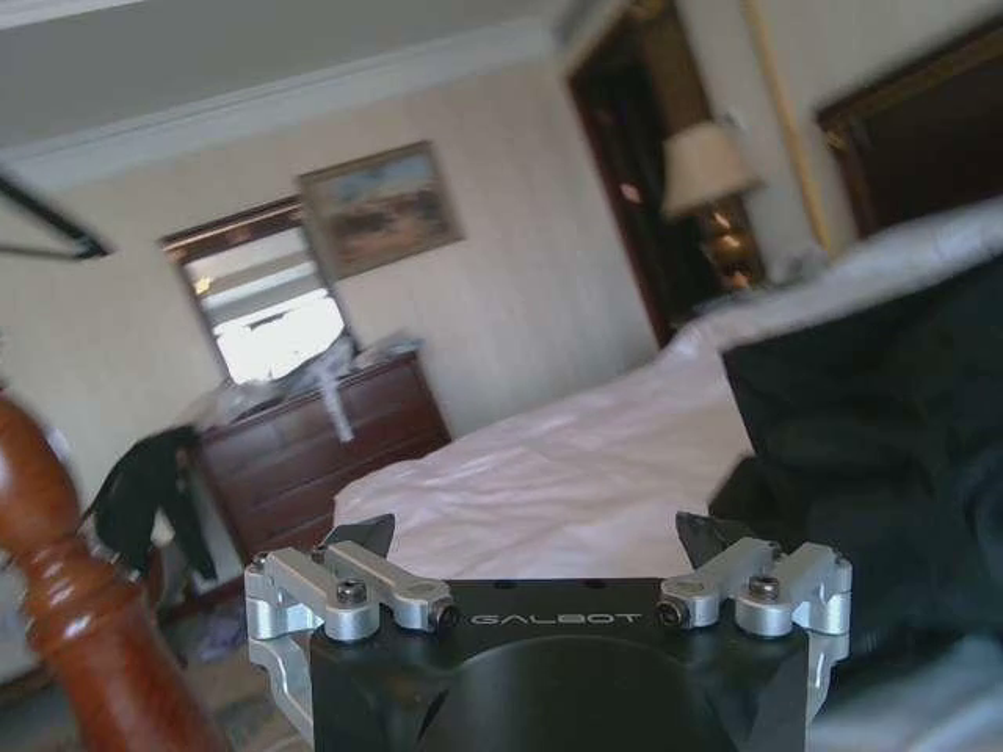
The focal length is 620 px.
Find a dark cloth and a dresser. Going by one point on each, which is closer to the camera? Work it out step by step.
Dark cloth: at (148, 481), depth ≈ 251.4 cm
Dresser: at (276, 466), depth ≈ 297.5 cm
Depths: 251.4 < 297.5
Answer: dark cloth
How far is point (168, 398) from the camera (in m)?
3.272
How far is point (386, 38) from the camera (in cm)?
335.2
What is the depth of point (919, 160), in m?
1.994
